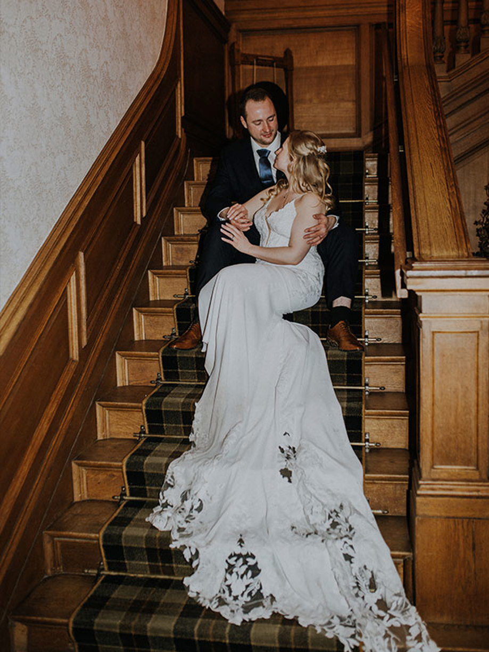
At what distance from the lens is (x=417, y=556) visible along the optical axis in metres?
2.12

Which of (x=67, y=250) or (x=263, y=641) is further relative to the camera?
(x=67, y=250)

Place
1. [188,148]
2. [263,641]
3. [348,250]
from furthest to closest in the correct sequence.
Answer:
[188,148] → [348,250] → [263,641]

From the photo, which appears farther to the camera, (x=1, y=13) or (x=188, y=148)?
(x=188, y=148)

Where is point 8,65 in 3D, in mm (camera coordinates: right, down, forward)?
(-860, -949, 2193)

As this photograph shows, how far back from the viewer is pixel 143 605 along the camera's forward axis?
2131 mm

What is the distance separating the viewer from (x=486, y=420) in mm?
2053

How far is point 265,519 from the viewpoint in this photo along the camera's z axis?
220cm

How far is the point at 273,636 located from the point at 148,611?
1.48ft

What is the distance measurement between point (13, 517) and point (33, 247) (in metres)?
1.03

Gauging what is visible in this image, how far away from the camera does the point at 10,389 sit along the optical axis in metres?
2.20

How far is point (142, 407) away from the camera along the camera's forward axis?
112 inches

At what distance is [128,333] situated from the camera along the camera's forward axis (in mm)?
3303

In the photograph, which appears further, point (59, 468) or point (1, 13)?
point (59, 468)

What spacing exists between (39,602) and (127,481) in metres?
0.57

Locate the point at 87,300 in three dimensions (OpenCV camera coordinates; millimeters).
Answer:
(-749, -122, 2869)

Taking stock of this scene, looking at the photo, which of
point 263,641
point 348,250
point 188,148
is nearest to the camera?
point 263,641

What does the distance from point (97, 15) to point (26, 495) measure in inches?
91.0

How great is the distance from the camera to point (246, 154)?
3.56m

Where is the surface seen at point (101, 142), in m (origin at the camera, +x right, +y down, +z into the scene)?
(-0.72, -0.93, 3.05)

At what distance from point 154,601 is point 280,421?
80cm

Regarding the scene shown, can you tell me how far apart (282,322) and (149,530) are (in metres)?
1.02

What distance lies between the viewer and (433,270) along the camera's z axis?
2.00 m
